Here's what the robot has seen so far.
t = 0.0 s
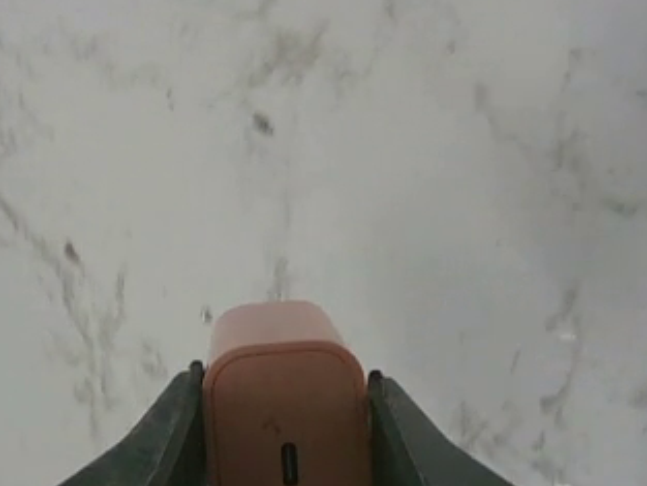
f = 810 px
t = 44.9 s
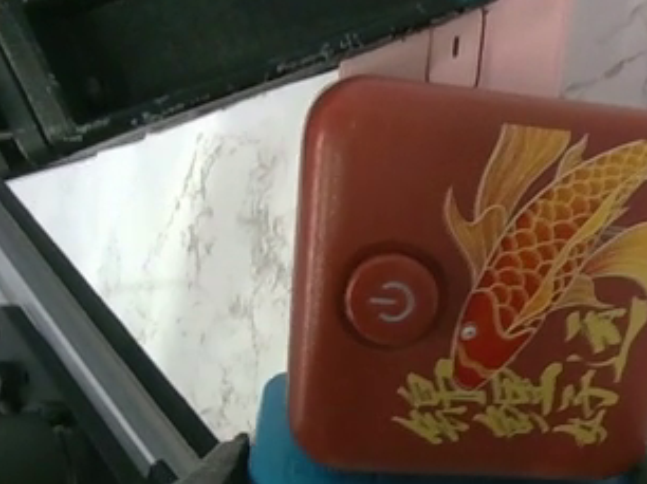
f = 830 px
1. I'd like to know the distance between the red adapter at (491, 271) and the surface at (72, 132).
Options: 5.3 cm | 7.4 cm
7.4 cm
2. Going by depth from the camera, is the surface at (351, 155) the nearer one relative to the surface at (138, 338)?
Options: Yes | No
Yes
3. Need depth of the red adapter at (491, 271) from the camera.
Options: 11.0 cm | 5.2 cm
11.0 cm
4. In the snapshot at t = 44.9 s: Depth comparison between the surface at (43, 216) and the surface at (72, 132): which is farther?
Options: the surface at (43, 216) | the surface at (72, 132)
the surface at (43, 216)
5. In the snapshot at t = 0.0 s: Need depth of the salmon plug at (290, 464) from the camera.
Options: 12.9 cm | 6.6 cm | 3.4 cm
12.9 cm
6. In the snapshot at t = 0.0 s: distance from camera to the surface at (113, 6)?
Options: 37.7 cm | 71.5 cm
37.7 cm
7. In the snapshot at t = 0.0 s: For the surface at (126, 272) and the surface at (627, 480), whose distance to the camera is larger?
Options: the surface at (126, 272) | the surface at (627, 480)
the surface at (126, 272)
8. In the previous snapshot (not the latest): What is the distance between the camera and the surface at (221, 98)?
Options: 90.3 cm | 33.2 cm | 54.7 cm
33.2 cm
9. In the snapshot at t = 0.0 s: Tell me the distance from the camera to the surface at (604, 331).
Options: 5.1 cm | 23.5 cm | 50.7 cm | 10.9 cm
23.5 cm
